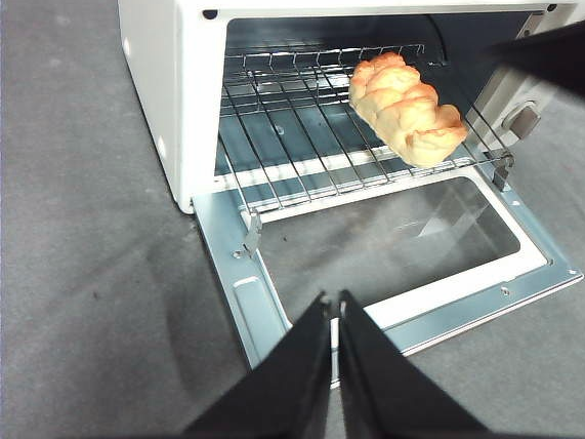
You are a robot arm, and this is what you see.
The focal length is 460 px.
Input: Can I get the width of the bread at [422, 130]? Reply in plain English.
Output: To fit around the bread at [422, 130], the fingers should spread 55 millimeters.
